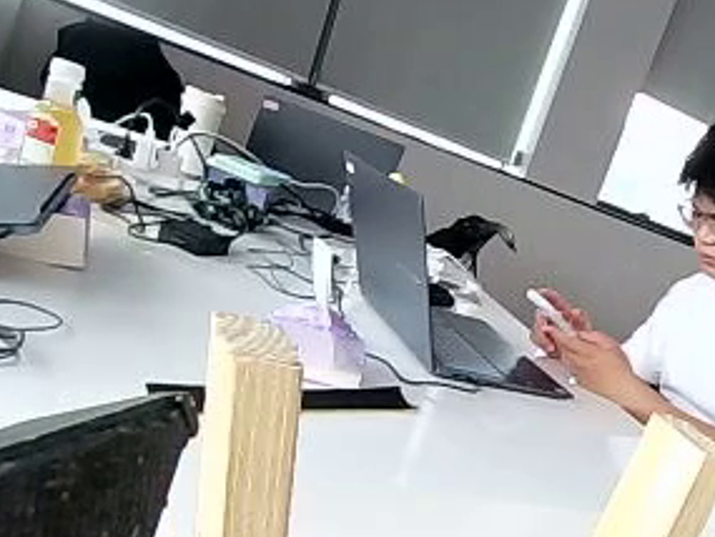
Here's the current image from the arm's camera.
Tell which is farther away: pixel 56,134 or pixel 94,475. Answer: pixel 56,134
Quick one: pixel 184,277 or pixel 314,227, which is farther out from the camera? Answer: pixel 314,227
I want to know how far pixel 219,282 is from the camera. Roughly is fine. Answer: 1079 mm
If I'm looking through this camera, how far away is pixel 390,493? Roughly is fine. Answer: 631 mm
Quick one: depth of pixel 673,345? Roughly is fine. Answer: 1297 mm
